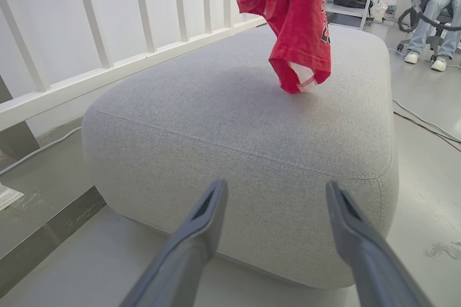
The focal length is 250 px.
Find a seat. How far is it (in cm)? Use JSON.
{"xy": [247, 126], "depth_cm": 35.5}
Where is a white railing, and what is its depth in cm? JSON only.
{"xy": [96, 71], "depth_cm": 67.0}
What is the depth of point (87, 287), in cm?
47.7
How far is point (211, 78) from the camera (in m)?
0.442
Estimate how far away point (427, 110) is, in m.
1.331
